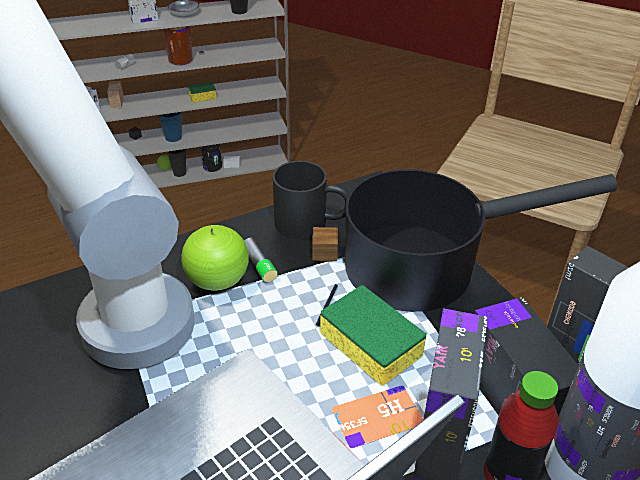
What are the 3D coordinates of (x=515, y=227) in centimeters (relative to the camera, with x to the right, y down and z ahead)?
(69.2, -4.4, 248.0)

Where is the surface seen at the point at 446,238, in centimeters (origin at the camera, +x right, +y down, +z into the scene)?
(17.3, -0.2, 95.8)

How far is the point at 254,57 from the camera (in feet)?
7.969

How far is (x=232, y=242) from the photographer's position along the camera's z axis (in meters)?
0.846

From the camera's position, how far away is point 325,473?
2.217 ft

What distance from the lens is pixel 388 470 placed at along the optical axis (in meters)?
0.508

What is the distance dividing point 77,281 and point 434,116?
2.381m

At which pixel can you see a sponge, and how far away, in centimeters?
(372, 334), 77.9 centimeters

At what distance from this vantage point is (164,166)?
2.676 meters

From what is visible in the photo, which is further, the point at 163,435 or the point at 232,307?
the point at 232,307

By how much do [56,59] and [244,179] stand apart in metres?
2.114

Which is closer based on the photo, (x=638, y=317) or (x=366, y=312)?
(x=638, y=317)

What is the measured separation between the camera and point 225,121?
2.693m

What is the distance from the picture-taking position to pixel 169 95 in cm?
253.1

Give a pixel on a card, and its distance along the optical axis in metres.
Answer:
(377, 416), 0.741 metres

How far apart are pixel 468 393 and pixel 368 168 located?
2244 mm

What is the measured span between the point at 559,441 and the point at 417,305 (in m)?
0.244

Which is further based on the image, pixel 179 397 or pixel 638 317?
pixel 179 397

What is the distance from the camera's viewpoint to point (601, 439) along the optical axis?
1.988ft
